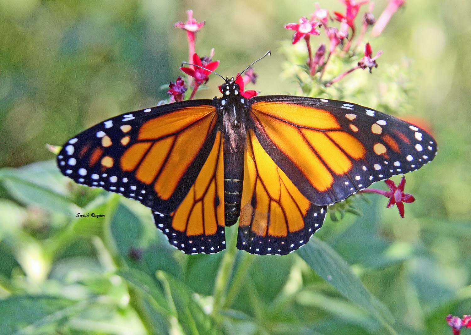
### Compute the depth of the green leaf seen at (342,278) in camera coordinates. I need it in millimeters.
Maybe 171 mm.

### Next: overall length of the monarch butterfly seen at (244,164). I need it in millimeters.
97 mm end to end.

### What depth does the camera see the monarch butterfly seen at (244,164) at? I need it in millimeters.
Depth: 179 mm.

